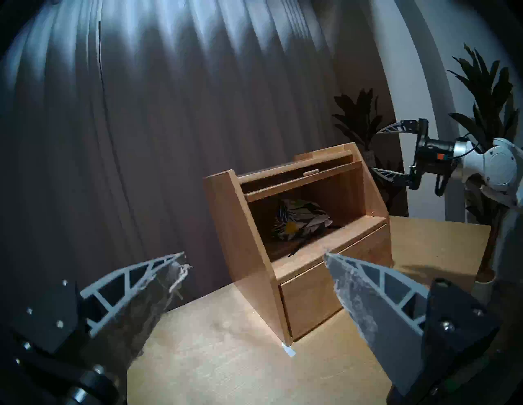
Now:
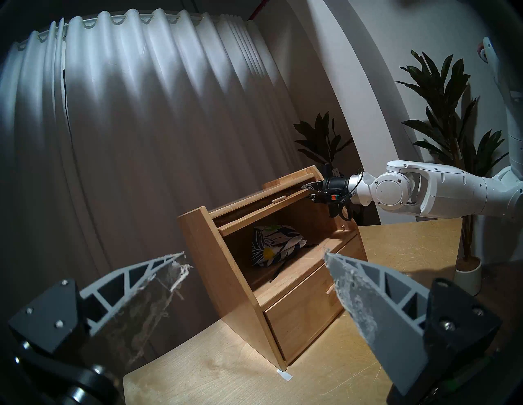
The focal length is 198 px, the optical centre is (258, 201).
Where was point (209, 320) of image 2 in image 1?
[222, 281]
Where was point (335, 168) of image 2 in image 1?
[371, 151]
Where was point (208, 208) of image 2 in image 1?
[237, 173]
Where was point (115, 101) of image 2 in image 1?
[151, 53]
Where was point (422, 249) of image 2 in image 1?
[448, 250]
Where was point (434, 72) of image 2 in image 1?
[484, 71]
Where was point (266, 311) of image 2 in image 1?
[282, 285]
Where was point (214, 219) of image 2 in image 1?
[241, 184]
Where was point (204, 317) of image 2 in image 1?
[216, 278]
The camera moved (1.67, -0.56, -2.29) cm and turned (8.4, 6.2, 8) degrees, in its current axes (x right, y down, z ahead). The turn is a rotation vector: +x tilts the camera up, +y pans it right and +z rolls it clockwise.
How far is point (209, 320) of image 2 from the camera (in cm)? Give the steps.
In image 1: (222, 281)
Lens distortion: too large to triangulate
Depth by eye ~ 110.4 cm
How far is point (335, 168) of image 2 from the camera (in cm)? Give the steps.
In image 1: (371, 151)
Lens distortion: small
Corrected for the turn = (371, 151) rotated by (-8.4, -6.2, -8) degrees = (336, 170)
Shift in y = 170 - 168 = 2 px, too small to triangulate
Depth by eye ~ 171.1 cm
